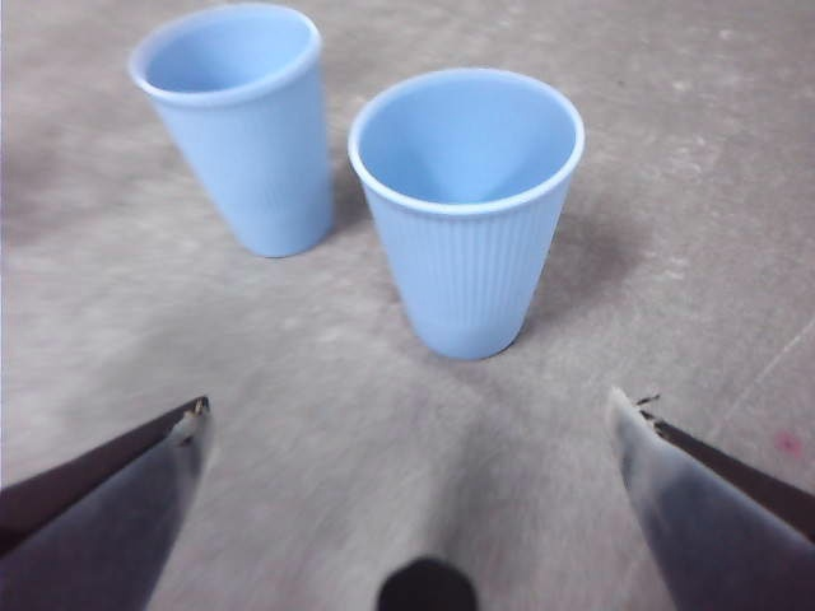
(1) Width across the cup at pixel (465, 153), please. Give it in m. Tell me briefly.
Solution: Probably around 0.074 meters.
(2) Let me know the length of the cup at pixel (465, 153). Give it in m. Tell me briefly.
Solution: Best guess, 0.107 meters.
